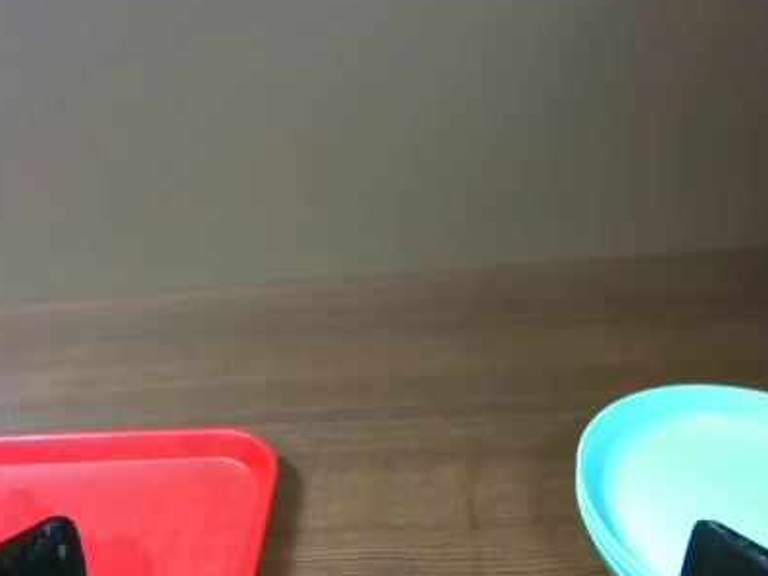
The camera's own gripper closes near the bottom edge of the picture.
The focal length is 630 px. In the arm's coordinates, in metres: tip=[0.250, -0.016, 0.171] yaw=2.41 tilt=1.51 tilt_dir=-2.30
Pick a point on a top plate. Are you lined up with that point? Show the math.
Top plate: at (728, 455)
Going straight down, the gripper lands: below the image
Gap right in the image ≈ 0.188 m
Gap up in the image ≈ 0.210 m
Image right, in the arm's axes = (cos(yaw), sin(yaw)) = (cos(2.41), sin(2.41)) = (-0.744, 0.668)
Image up, in the arm's axes = (-sin(yaw), cos(yaw)) = (-0.668, -0.744)
Move = gap right * image right + gap up * image up = 0.188 * (-0.744, 0.668) + 0.210 * (-0.668, -0.744) = (-0.280, -0.031) m
Target = tip + move = (0.250, -0.016) + (-0.280, -0.031) = (-0.030, -0.047) m
Length of the move = sqrt((-0.280)^2 + (-0.031)^2) = 0.282 m
Lined up (within 0.02 m)? 0.282 >= 0.02, so no
